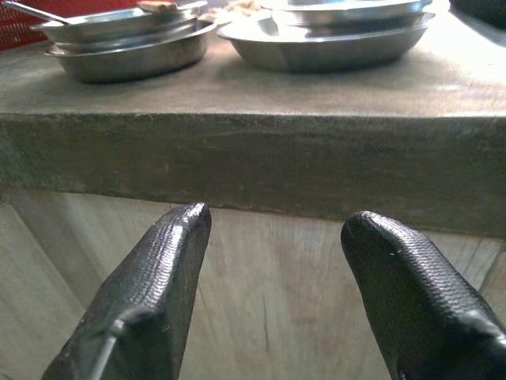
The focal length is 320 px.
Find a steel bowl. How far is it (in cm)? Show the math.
Pixel: (145, 61)
Edges: (63, 67), (207, 43)
Apparent size = sqrt((207 - 63)**2 + (67 - 43)**2) = 146 px
Real size ~ 13.7 cm
Depth = focal length * real size / apparent size = 320 * 13.7 / 146 = 30.0 cm
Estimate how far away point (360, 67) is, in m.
0.250
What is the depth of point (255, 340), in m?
0.408
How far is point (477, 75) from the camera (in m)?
0.224
